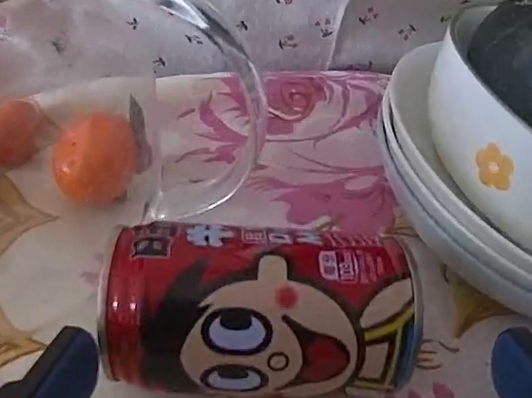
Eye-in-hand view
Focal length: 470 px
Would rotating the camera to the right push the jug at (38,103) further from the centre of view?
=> yes
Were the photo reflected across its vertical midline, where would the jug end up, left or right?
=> right
